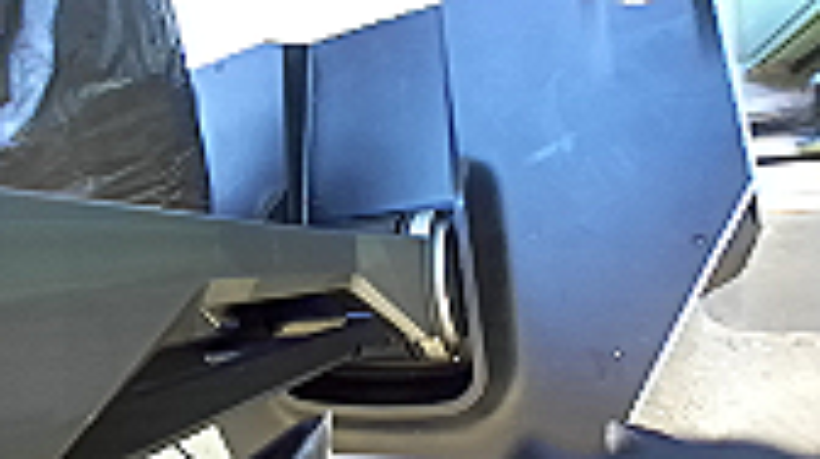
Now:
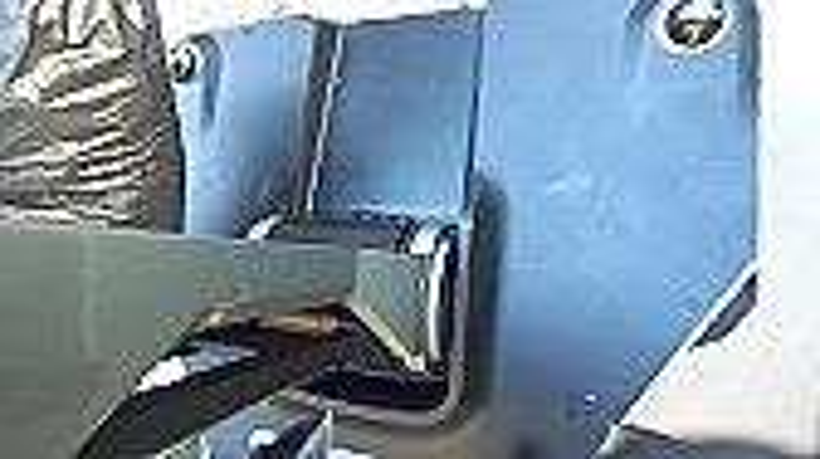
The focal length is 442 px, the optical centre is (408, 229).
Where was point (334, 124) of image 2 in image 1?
[318, 138]
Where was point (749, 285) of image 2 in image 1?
[749, 212]
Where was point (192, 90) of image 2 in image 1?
hidden
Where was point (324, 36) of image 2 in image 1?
[292, 58]
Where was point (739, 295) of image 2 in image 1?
[740, 225]
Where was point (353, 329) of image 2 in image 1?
[363, 317]
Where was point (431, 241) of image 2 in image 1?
[428, 226]
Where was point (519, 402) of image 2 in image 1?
[547, 372]
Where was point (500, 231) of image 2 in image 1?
[495, 206]
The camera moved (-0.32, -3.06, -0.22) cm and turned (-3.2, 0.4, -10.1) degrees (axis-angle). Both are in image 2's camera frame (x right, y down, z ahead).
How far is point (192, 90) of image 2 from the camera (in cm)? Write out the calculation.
Match in image 1: hidden, so can't triangulate
Depth ≈ 53.6 cm
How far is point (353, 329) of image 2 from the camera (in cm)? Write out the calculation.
Match in image 1: (363, 317)
Lens distortion: small
Corrected for the turn = (363, 317) rotated by (3.2, -0.4, 10.1) degrees = (348, 282)
Parallax in y = 282 − 329 = -47 px
Pixels from centre = 282 − 229 = 53 px
Depth = (focal length × move down − pixels from centre × move ahead) / parallax = (442 × (-3.06) − 53 × (-0.22)) / (-47) = (-1352.52 − (-11.66)) / (-47) = -1340.86 / (-47) = 28.5 cm
